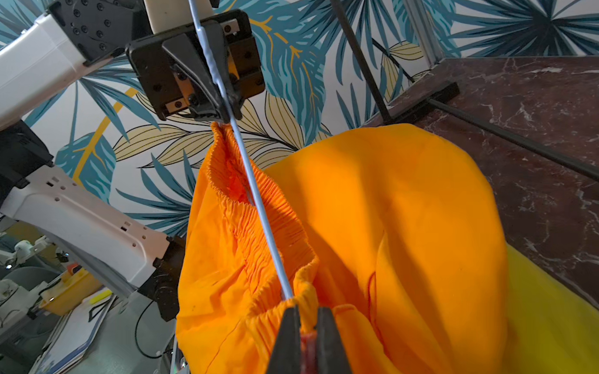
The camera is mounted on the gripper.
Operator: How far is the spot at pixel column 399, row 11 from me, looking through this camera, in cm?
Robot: 75.3 cm.
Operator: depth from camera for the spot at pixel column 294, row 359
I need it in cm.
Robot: About 7.6 cm.
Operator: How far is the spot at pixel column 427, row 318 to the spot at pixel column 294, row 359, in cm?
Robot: About 12.7 cm apart.
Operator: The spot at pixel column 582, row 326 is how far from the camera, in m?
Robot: Its depth is about 0.173 m.
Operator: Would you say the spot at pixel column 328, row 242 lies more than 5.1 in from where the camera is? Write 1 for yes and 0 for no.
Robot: 1
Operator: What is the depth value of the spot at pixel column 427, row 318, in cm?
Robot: The depth is 17.4 cm.
